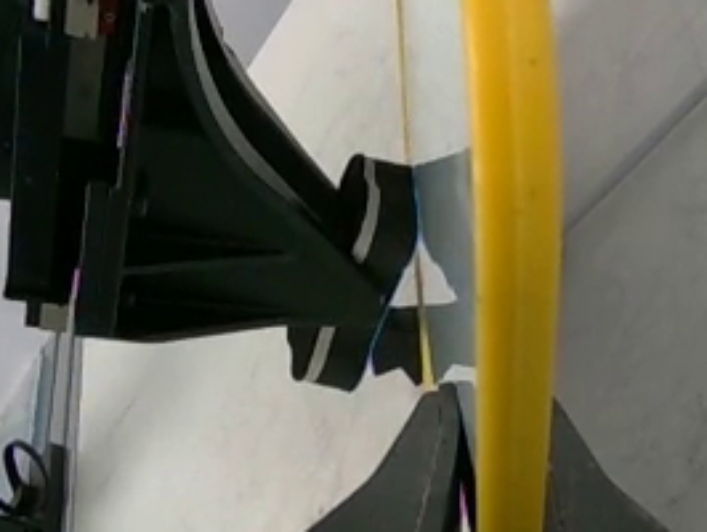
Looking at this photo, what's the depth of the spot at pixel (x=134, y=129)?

approx. 25.3 cm

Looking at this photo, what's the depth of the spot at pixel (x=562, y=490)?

approx. 10.1 cm

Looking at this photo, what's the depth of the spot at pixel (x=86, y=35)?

approx. 25.1 cm

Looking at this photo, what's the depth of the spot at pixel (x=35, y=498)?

approx. 69.2 cm

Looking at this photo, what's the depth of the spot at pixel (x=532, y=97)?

approx. 7.7 cm

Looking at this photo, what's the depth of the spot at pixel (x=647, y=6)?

approx. 34.2 cm

